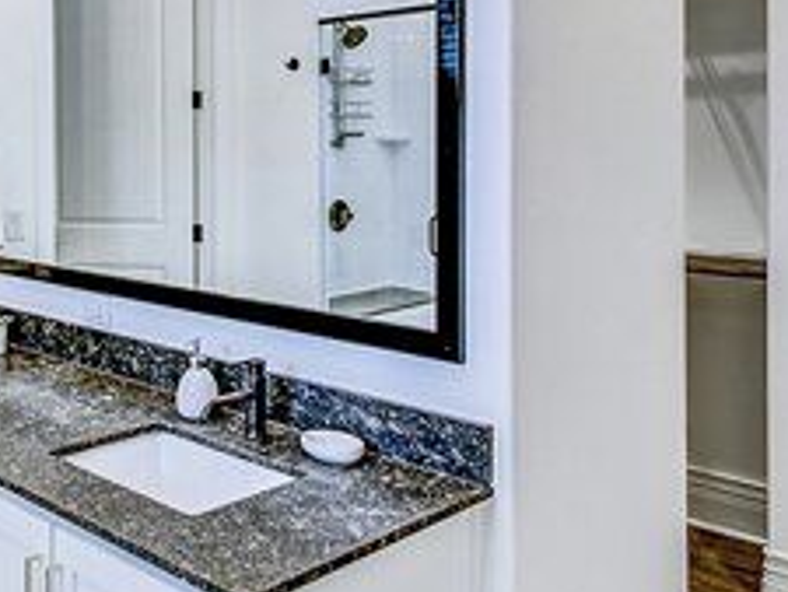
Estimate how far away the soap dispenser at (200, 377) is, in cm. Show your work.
Edges: (204, 351), (181, 418)
Real size ≈ 14.9 cm
Size in the image = sqrt((204 - 181)^2 + (418 - 351)^2) = 71 px
Focal length ≈ 1010 px
Distance from the camera = focal length * real size / size in the image = 1010 * 14.9 / 71 = 212.0 cm
